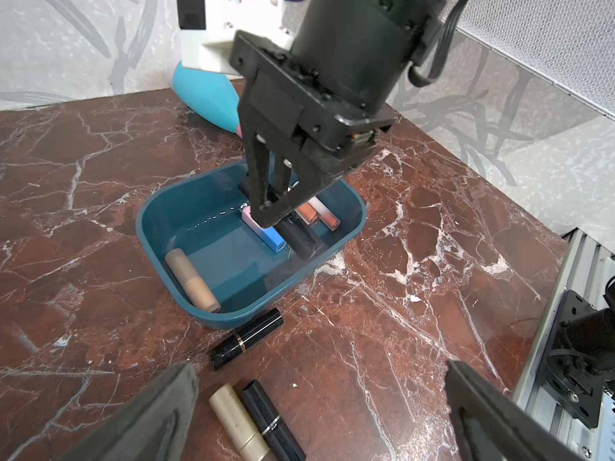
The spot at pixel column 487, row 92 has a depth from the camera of 0.574 m.
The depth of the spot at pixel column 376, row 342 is 0.308 m.
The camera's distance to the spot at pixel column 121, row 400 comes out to 0.233 m.
